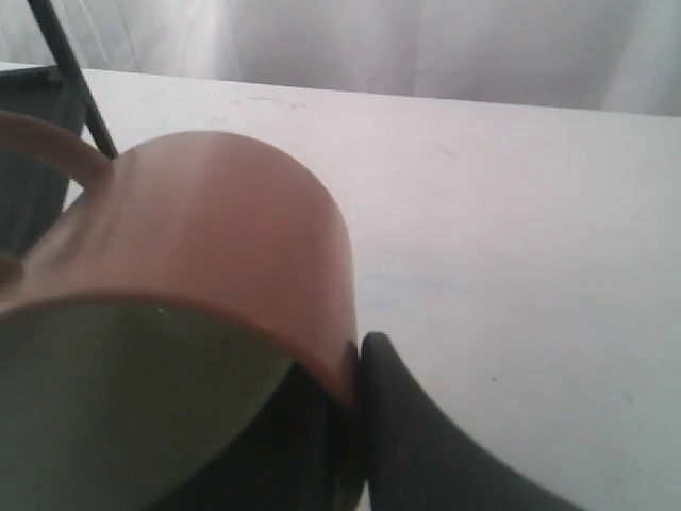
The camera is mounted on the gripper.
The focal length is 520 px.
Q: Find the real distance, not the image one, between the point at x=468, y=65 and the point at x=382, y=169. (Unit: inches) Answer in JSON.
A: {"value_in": 9.0}
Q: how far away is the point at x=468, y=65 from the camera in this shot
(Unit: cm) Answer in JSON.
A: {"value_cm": 68.7}
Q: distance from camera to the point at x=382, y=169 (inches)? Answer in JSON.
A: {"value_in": 22.2}
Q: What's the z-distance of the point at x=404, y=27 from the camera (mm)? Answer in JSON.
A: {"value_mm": 662}
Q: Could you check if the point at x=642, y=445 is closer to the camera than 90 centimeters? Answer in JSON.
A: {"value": true}
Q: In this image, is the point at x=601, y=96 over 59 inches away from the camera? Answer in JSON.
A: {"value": false}
